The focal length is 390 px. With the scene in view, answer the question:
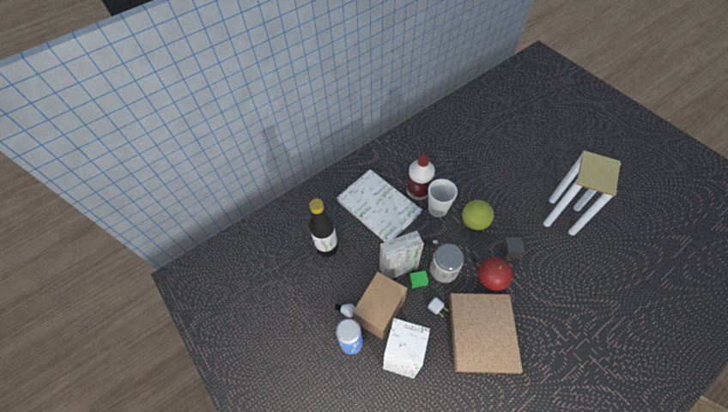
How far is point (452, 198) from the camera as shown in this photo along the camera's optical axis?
41.55 inches

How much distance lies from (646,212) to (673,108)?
4.787 ft

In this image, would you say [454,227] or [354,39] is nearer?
[354,39]

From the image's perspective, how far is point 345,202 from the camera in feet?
3.674

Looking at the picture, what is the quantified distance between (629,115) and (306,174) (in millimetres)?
1096

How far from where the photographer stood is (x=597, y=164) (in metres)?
0.926

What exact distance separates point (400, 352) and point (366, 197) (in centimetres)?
49.9

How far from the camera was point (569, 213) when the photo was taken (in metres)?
1.102

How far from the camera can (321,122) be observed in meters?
1.172

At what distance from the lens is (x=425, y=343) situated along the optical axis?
2.431 ft

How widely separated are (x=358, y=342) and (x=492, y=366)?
12.19 inches

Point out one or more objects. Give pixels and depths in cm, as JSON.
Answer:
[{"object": "cube", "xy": [512, 247], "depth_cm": 100.8}, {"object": "bulb", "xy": [345, 309], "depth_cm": 94.9}, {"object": "plug", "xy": [436, 306], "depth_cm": 95.2}, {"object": "can", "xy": [349, 336], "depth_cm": 81.5}]

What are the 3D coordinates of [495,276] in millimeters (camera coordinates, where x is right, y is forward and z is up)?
(320, 939, -172)

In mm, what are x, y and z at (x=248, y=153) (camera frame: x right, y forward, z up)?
(-320, 1072, 146)

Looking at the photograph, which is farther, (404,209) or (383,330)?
(404,209)

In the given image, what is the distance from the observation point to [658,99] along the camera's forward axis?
2.151 m

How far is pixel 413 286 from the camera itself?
99.1 cm

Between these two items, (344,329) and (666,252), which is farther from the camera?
(666,252)
